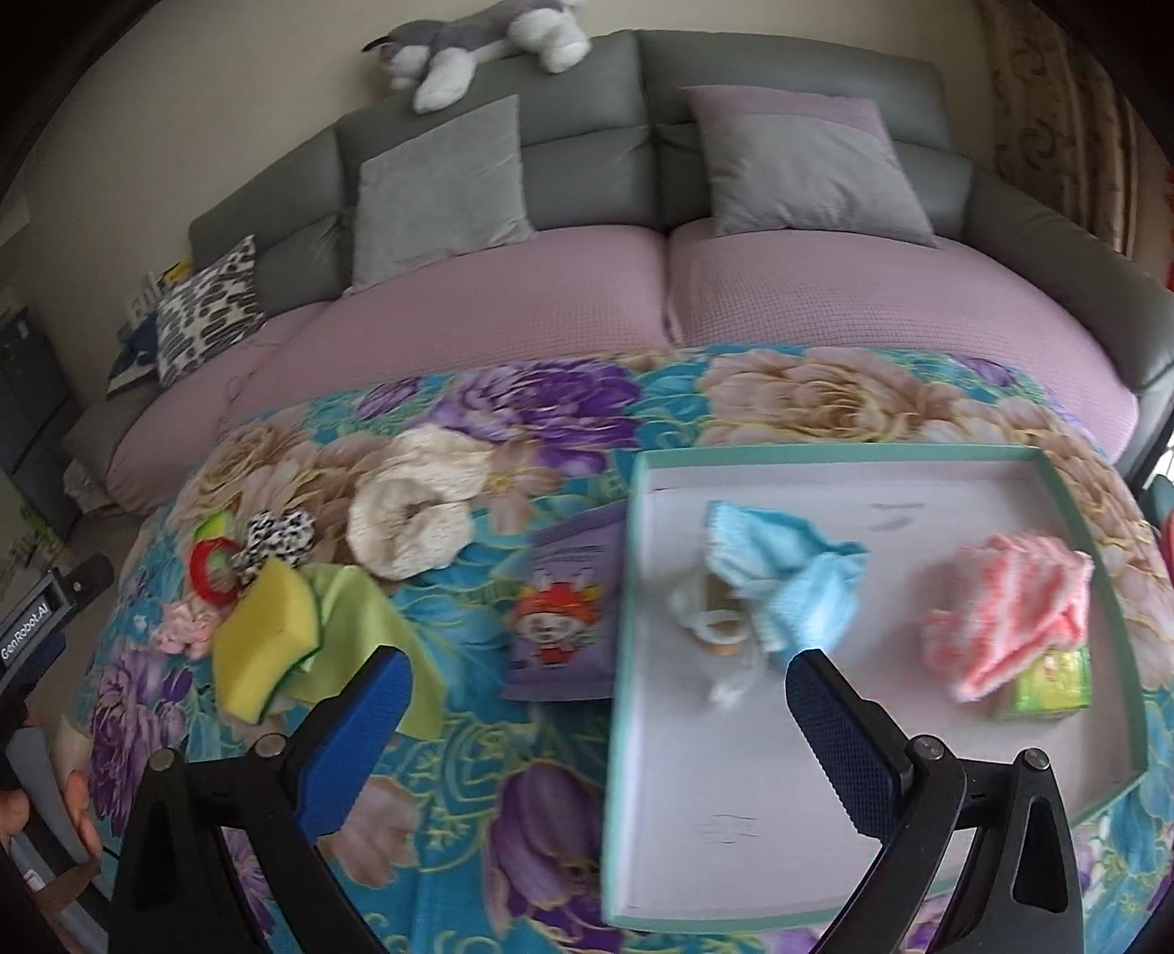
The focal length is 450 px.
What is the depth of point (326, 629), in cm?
24.0
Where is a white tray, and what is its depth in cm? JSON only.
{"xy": [727, 833], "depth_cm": 14.7}
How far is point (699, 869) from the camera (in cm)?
14.0
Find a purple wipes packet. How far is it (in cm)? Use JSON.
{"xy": [564, 614], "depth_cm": 20.6}
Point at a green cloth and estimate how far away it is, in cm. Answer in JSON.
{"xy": [356, 617], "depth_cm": 23.5}
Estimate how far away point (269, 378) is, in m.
0.571
